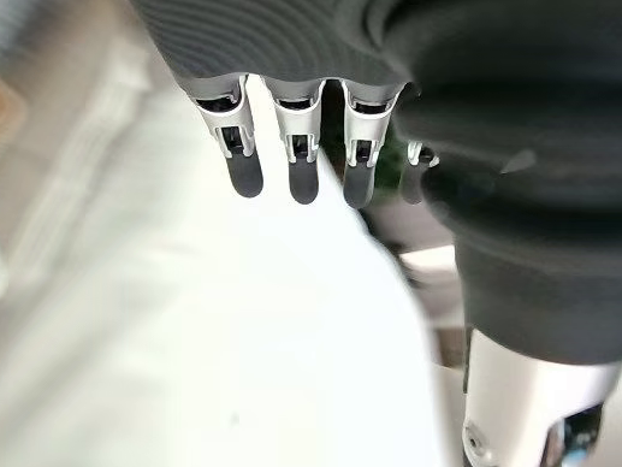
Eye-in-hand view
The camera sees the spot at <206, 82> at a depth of 10.1 cm.
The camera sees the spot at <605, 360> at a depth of 6.0 cm.
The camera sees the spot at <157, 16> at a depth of 7.6 cm.
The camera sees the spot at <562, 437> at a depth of 8.8 cm.
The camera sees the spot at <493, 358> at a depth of 7.1 cm.
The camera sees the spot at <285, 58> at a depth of 7.9 cm.
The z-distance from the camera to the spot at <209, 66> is 8.6 cm.
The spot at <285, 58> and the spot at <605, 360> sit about 8.1 cm from each other.
